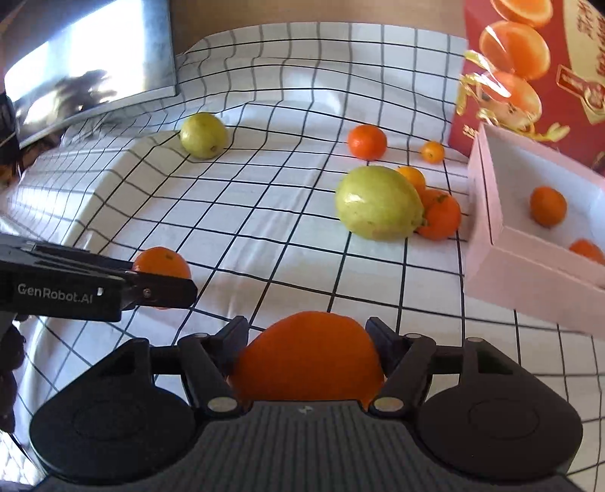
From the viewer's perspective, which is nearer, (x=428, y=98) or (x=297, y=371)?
(x=297, y=371)

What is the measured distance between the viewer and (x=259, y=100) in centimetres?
37.3

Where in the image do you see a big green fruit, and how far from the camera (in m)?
(378, 203), 0.187 m

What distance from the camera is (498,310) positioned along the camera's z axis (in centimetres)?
17.4

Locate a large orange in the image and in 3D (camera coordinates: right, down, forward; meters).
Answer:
[307,360], at (0.001, 0.038, 0.097)

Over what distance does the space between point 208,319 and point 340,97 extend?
0.31 metres

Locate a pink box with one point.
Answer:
(529,288)

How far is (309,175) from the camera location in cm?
30.3

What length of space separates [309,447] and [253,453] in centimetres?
1.1

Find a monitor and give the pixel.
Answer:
(87, 76)

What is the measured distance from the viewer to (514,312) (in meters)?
0.17

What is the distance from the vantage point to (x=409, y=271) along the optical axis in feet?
0.68

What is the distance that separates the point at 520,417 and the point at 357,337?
0.07 metres

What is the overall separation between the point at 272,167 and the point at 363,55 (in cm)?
23.1

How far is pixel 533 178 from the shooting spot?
0.821 ft

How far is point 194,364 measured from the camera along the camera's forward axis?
6.9 cm

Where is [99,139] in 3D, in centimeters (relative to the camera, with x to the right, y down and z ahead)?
(-34.7, -19.3, 35.2)

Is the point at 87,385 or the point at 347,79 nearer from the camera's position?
the point at 87,385

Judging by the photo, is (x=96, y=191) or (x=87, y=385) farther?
(x=96, y=191)

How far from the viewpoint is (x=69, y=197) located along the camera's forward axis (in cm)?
28.3

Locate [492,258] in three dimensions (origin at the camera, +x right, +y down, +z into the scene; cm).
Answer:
(12.2, 0.3, 15.4)
